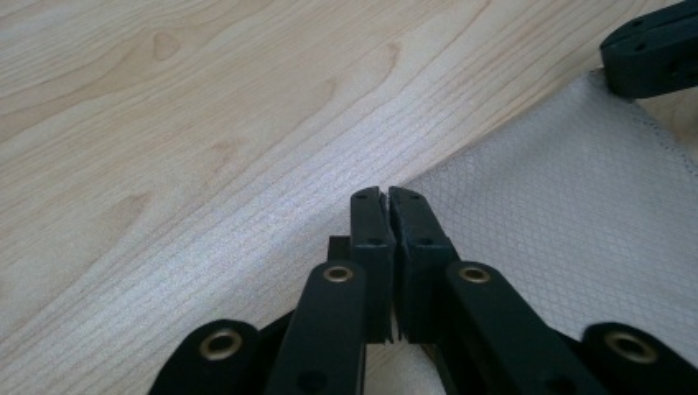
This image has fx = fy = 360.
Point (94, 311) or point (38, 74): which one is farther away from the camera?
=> point (38, 74)
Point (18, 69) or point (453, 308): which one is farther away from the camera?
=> point (18, 69)
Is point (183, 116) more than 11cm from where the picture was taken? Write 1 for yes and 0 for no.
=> 1
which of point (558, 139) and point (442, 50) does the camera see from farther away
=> point (442, 50)
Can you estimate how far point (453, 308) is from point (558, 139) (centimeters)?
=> 9
